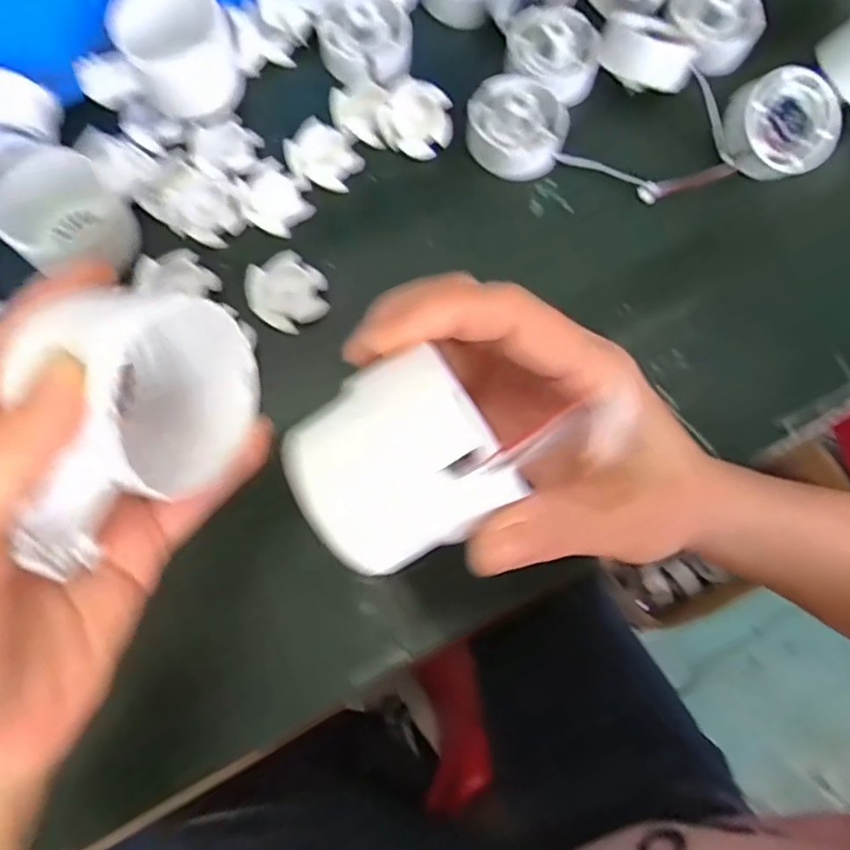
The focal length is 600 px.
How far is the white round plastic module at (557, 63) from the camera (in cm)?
37.8
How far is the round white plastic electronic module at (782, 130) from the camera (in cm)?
35.3
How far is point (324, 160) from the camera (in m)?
0.355
